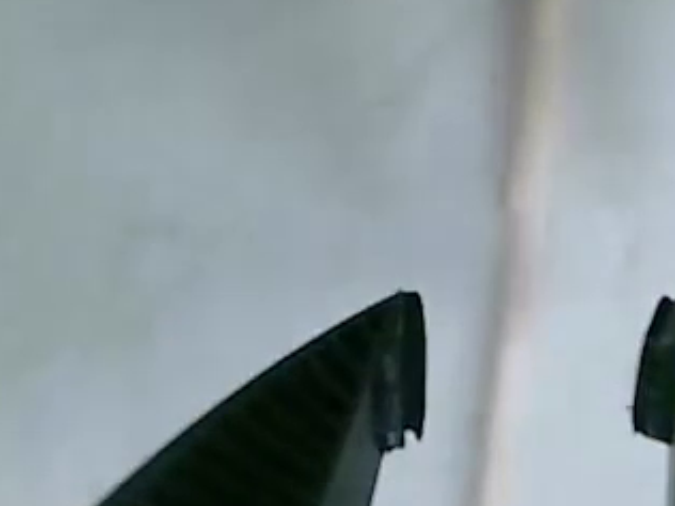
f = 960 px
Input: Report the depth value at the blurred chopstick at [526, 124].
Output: 13.7 cm
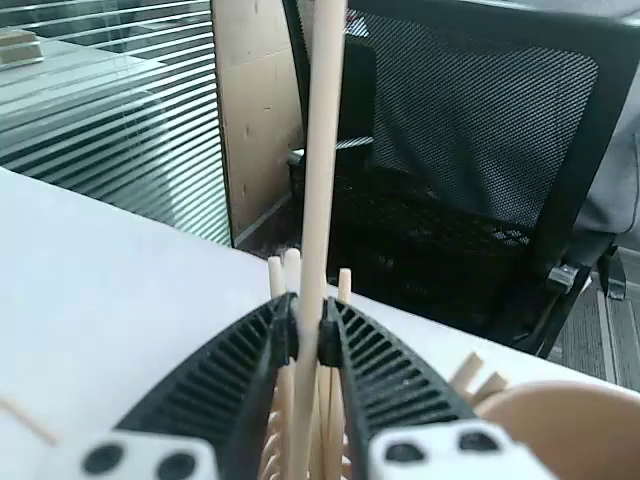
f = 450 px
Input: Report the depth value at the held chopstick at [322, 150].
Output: 11.8 cm
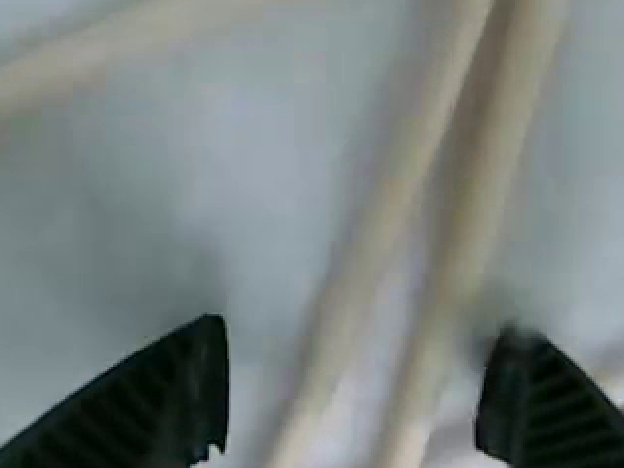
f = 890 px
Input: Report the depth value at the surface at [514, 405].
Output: 11.2 cm
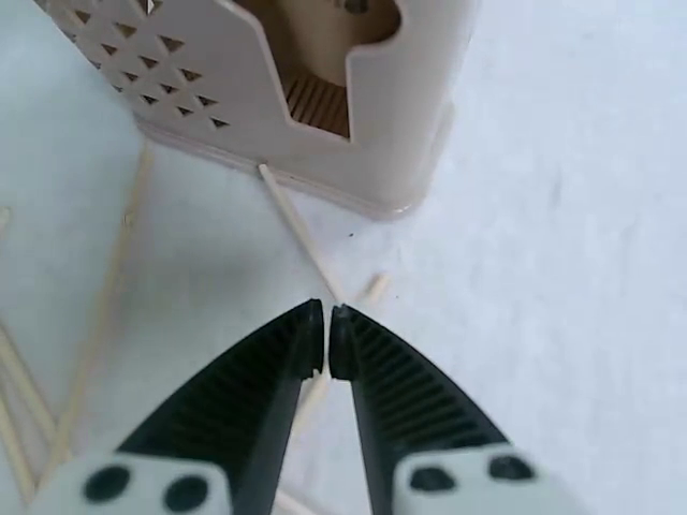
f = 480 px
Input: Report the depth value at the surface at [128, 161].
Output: 23.2 cm
